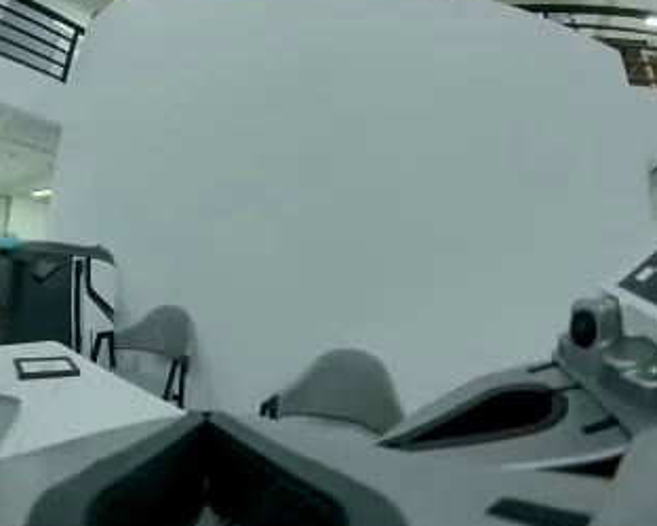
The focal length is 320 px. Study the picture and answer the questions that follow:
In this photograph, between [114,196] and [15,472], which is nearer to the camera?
[15,472]

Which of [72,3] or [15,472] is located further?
[72,3]

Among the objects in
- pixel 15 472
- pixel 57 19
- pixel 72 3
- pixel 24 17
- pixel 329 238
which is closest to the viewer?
pixel 15 472

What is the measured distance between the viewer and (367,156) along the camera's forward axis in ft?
4.529

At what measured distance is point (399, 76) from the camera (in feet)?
4.455

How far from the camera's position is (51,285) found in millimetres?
1117

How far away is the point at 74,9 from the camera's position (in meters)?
2.826

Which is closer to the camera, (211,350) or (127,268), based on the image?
(211,350)

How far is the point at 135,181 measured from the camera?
1742 mm

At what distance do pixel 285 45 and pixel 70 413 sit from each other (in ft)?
6.042

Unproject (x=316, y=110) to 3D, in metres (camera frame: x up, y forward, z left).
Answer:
(0.712, 1.451, 0.021)

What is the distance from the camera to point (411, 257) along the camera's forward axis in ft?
4.302

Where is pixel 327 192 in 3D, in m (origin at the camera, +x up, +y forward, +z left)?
(0.306, 1.415, -0.003)

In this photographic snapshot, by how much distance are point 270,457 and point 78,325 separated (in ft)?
5.712

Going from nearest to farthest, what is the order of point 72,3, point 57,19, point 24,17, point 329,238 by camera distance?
point 329,238
point 24,17
point 57,19
point 72,3

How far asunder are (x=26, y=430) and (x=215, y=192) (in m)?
1.414

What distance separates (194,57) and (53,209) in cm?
184.5

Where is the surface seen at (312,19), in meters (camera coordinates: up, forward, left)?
(1.267, 1.481, -0.010)

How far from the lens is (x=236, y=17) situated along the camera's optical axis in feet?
5.332

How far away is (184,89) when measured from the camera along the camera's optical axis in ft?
5.557

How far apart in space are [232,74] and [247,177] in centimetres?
66.0

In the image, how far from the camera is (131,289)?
1.663 m

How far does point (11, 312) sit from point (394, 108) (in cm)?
199.0
